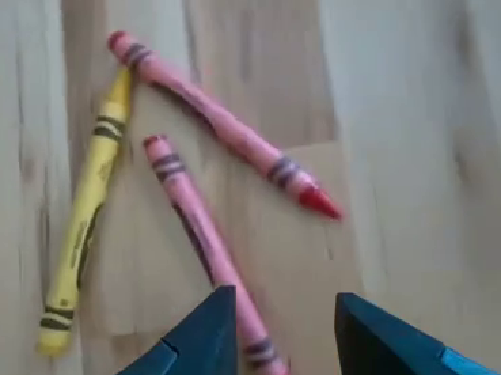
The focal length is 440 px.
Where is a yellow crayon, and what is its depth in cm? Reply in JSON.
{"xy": [84, 233], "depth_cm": 13.6}
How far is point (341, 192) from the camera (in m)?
0.130
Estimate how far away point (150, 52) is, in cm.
14.1
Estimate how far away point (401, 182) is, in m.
0.128
